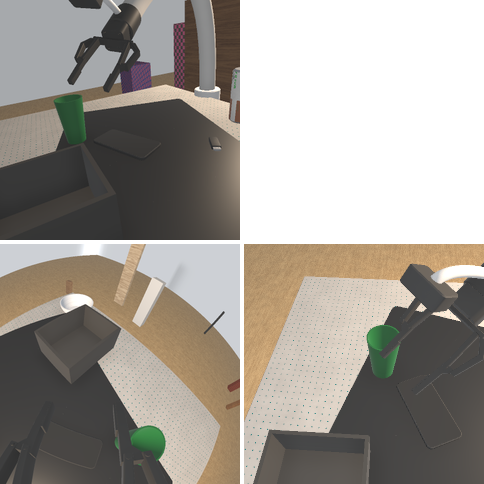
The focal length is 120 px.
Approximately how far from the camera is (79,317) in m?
0.34

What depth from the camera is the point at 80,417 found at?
25.7 cm

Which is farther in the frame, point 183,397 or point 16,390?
point 183,397

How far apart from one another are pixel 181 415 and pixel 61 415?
340 mm

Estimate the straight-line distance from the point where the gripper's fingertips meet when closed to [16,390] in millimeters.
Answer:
241

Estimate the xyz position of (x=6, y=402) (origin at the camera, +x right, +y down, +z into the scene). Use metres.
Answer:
(-0.278, 0.097, 0.205)

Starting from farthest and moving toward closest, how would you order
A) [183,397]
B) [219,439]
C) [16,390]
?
[219,439] → [183,397] → [16,390]

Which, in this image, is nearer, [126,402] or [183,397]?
[126,402]

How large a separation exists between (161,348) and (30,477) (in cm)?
186.3

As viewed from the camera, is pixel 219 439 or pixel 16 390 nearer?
pixel 16 390

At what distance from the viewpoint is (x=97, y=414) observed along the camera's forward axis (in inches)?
10.72

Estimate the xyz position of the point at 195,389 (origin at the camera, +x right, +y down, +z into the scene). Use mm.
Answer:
(1110, 369, 1579)

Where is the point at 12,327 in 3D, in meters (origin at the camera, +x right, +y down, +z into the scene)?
(-0.374, -0.133, 0.310)

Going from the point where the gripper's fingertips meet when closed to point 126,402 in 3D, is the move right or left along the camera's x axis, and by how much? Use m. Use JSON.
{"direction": "right", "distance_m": 0.058}

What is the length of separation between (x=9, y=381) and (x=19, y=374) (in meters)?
0.04

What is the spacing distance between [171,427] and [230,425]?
2454 mm

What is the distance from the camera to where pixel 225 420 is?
4.907 ft

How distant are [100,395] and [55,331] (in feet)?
0.68

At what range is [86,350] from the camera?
0.35 m

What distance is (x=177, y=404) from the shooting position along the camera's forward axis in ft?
1.16

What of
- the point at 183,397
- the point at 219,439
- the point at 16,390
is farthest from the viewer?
the point at 219,439

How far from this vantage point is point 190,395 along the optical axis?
0.39m

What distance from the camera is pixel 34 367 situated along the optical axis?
10.85 inches

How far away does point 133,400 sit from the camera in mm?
318

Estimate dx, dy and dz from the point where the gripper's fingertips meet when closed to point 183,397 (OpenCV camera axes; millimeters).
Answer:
(255, 62, 246)

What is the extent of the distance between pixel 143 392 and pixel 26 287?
2902 mm
